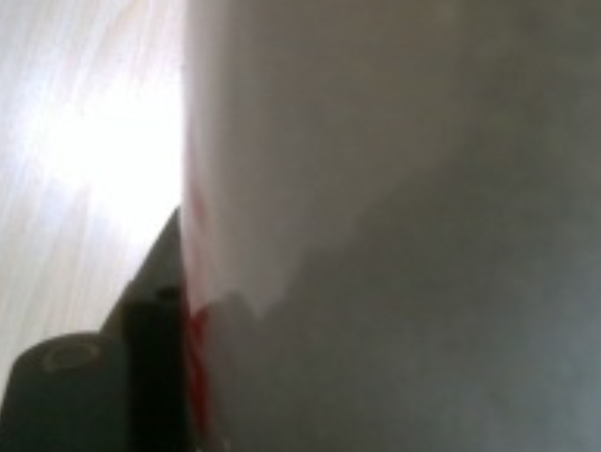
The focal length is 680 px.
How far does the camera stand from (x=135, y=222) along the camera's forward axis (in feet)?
0.949

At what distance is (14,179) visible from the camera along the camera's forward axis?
212 millimetres

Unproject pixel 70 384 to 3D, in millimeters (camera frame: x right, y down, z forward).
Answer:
(-23, 16, 71)

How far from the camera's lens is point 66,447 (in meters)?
0.062

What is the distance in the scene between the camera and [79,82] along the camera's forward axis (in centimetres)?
23.1

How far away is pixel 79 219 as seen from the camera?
0.818 feet

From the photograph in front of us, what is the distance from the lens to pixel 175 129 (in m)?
0.305

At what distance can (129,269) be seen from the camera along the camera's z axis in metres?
0.294

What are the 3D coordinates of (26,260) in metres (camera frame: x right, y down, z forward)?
(-0.090, 0.011, 0.226)

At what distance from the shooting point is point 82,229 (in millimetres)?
254

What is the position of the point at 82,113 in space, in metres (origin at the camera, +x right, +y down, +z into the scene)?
(-0.076, -0.039, 0.238)

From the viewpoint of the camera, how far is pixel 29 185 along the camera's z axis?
0.219 metres
